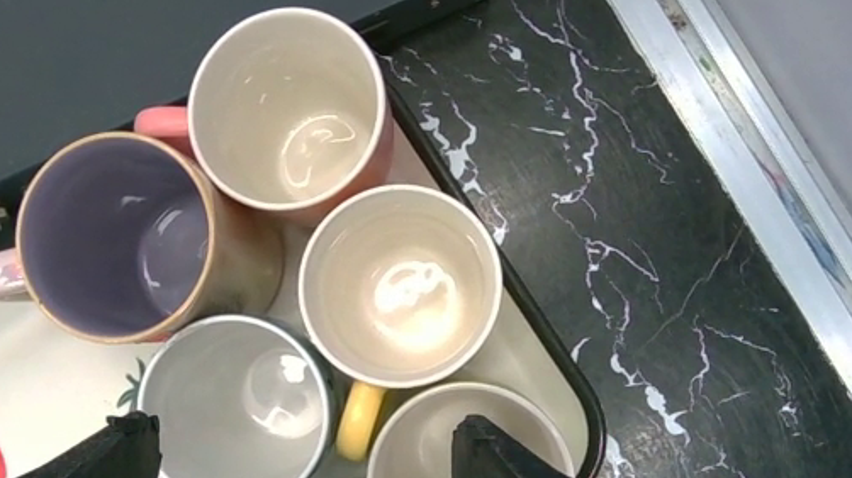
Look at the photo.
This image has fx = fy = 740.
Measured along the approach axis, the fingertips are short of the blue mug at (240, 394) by 0.151m.
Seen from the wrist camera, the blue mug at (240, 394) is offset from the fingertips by 0.043m left.
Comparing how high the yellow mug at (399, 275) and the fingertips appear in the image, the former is higher.
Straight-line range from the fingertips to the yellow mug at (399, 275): 0.250m.
